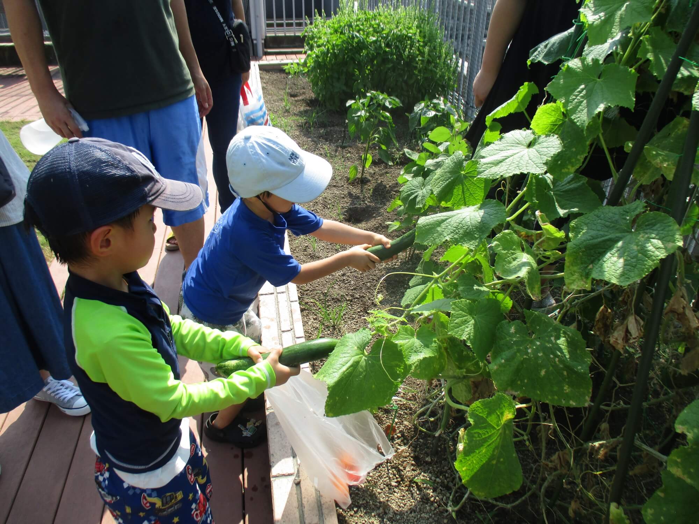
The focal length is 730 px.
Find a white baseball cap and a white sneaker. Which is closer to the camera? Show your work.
White baseball cap: at (274, 166), depth ~ 136.7 cm
White sneaker: at (63, 396), depth ~ 168.2 cm
Comparison: 136.7 < 168.2
Closer: white baseball cap
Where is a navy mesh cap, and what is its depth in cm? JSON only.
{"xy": [99, 186], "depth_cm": 103.6}
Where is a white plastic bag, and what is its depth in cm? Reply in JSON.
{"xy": [328, 436], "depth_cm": 139.6}
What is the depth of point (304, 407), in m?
1.401
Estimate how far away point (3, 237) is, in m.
1.436
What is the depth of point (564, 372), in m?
1.029
